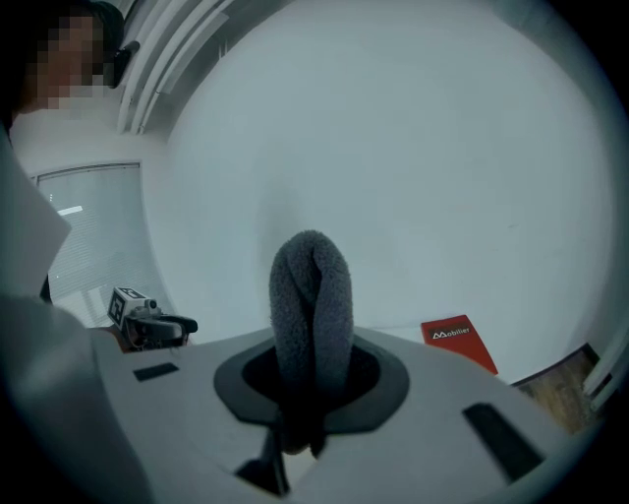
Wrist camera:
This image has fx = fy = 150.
Query: In this picture, how far from the camera is the spot at (x=425, y=285)? [centimeters] No need to be exact. Say it as you would aloud.
Result: Forty-two centimetres.
Query: Camera-wise, the spot at (x=369, y=126) or the spot at (x=282, y=283), which is closer?
Result: The spot at (x=282, y=283).
Query: Depth of the spot at (x=299, y=249) from the viewer? [centimeters] No need to be exact. Say it as you would aloud.
Result: Six centimetres.
Query: How far does the spot at (x=301, y=337) lie from the point of view of this shot? [centimeters] No need to be exact. Say it as you would aloud.
Result: Six centimetres.
Query: Give the depth of the spot at (x=280, y=313) relative to the camera. [centimeters] No need to be exact. Say it as you would aloud.
Result: Six centimetres.
Query: Distance, the spot at (x=282, y=283) to the spot at (x=369, y=126)? [centimeters] No need to be exact. Say it as you would aloud.
Result: Fifty-three centimetres.
